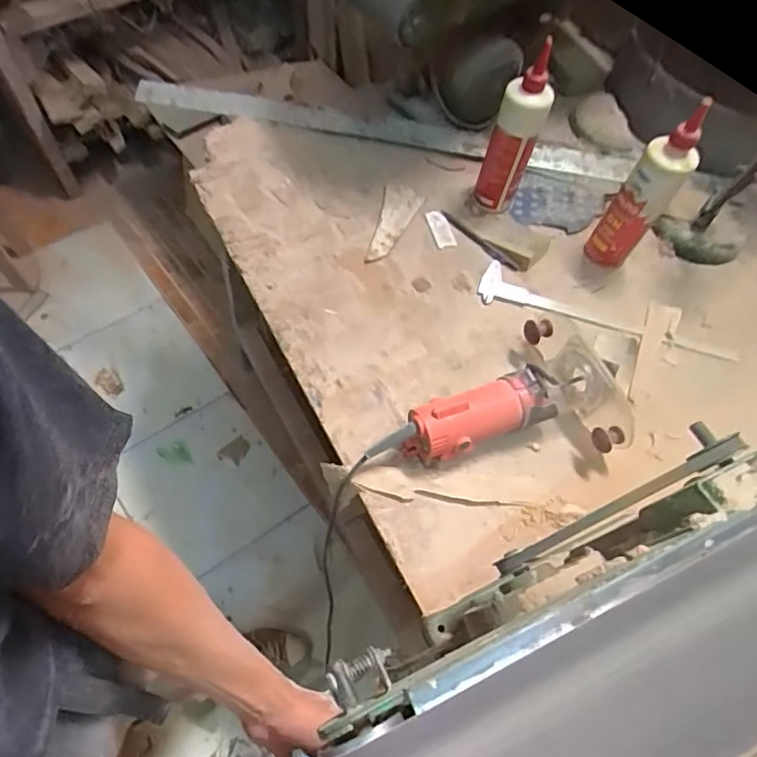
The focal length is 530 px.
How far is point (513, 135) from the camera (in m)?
0.765
